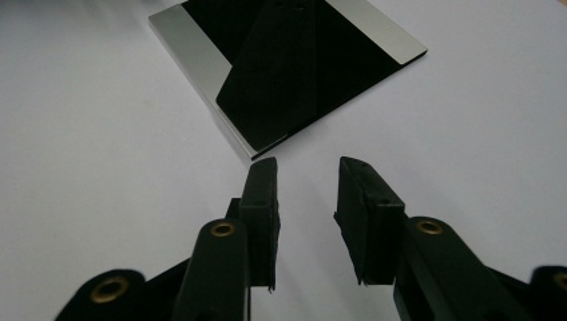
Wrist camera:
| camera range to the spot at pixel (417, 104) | 21 centimeters. |
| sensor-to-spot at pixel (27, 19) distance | 24 centimeters. |
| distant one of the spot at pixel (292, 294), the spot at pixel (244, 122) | The spot at pixel (244, 122). |
